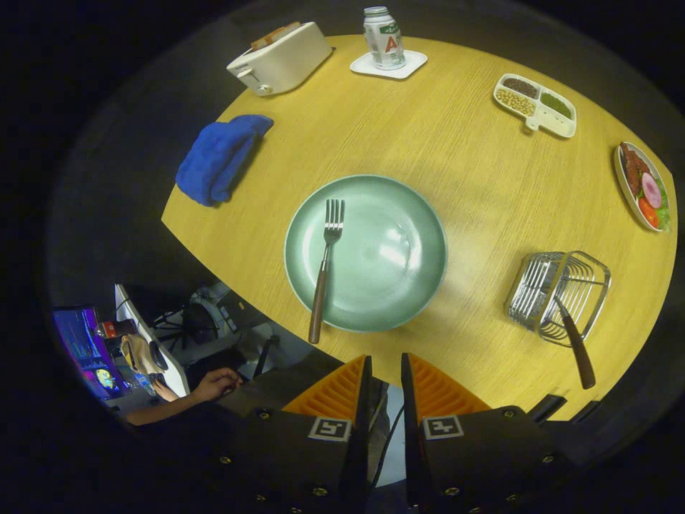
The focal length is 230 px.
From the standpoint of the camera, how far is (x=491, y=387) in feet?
0.755

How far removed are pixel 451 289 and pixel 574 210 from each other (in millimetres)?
235

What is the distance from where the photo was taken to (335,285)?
0.294 meters

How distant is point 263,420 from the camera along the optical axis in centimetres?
6.6

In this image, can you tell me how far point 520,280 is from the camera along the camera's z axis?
221 millimetres

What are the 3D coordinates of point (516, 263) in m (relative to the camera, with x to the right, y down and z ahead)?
(0.214, 0.007, 0.233)

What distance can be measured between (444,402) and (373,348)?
0.218 meters

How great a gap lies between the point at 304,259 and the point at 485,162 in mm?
286

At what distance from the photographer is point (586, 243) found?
0.628 ft

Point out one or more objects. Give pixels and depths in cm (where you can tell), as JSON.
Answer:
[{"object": "green plate", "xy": [384, 214], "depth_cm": 28.0}, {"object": "fork", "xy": [325, 268], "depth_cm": 28.2}, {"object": "spoon", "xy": [574, 341]}, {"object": "round desk", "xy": [469, 186], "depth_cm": 25.5}, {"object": "wire cutlery holder", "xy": [559, 295]}]

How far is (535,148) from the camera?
0.726 ft

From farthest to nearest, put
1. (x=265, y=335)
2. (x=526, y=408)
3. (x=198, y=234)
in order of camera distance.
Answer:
1. (x=265, y=335)
2. (x=198, y=234)
3. (x=526, y=408)

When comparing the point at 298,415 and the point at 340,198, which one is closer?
the point at 298,415

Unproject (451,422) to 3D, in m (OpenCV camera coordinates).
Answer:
(0.035, 0.070, 0.057)

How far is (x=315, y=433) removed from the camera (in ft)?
0.197

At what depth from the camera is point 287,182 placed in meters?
0.333

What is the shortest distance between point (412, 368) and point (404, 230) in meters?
0.196
